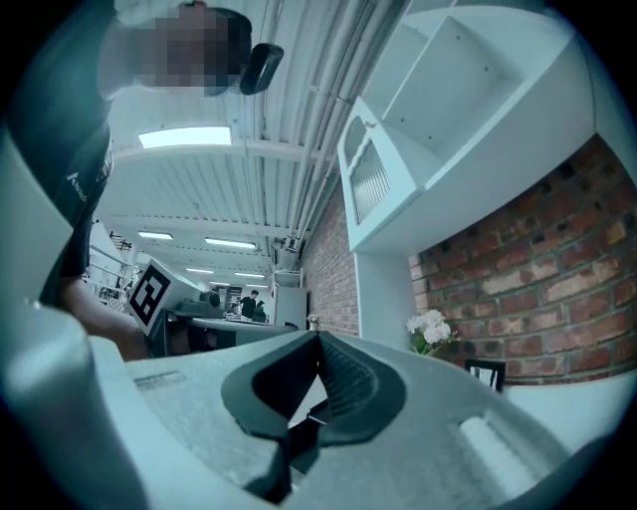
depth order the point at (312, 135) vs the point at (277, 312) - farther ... point at (277, 312)
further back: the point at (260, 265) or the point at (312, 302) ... point at (260, 265)
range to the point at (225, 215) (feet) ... 9.3
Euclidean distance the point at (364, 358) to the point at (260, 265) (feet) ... 15.0
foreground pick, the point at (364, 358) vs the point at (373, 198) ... point at (364, 358)
